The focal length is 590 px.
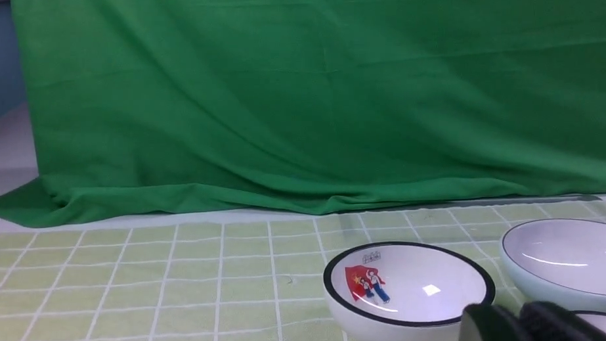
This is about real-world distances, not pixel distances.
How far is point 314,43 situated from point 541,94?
245mm

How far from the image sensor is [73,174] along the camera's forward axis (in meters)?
0.640

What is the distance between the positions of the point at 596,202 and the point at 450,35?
23.7cm

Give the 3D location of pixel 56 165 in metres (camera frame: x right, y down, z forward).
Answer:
(-0.267, -0.005, 0.637)

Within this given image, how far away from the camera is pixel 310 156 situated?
64.4cm

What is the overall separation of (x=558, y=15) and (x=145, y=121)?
17.06 inches

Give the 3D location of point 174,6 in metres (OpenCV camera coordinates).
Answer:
(-0.126, -0.161, 0.589)

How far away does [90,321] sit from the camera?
1.457 ft

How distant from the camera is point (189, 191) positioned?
63.8 centimetres

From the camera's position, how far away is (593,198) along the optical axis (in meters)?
0.652

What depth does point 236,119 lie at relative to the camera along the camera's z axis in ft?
2.054

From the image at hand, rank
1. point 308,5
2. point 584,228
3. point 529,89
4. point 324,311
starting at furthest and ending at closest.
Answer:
point 529,89, point 308,5, point 584,228, point 324,311

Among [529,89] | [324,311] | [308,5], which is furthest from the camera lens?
[529,89]

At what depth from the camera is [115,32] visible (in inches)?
23.63

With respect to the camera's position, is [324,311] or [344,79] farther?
[344,79]

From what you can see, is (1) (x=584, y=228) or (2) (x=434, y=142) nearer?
(1) (x=584, y=228)

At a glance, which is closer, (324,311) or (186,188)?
(324,311)

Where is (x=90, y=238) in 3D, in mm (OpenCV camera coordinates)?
(-211, 67, 581)

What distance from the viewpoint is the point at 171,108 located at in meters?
0.623

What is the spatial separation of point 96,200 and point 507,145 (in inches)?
17.44

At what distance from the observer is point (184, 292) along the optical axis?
1.587 feet

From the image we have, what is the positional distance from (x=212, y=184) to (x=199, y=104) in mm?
90

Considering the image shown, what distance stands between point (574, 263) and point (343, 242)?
196 mm
